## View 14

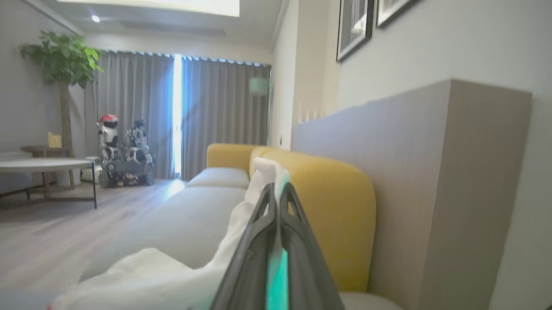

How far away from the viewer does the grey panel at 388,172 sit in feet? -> 2.1
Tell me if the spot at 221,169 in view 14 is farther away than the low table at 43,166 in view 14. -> yes
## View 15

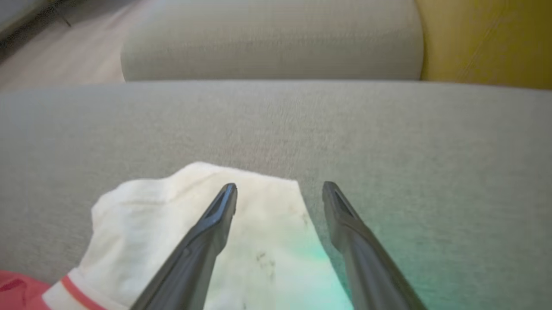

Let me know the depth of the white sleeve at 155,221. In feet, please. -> 0.4
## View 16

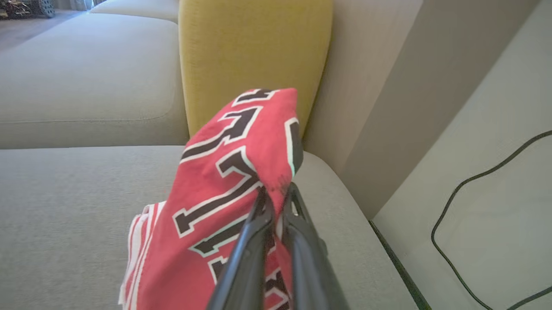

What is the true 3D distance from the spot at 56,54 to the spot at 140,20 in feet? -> 2.1
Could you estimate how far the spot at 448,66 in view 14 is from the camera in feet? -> 2.4
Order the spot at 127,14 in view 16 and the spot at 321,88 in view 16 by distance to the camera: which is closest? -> spot at 321,88 in view 16
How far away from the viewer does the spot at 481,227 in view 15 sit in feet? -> 0.3
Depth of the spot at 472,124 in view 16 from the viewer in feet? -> 1.5
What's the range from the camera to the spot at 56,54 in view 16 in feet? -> 2.0
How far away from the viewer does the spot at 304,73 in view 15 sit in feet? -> 1.1
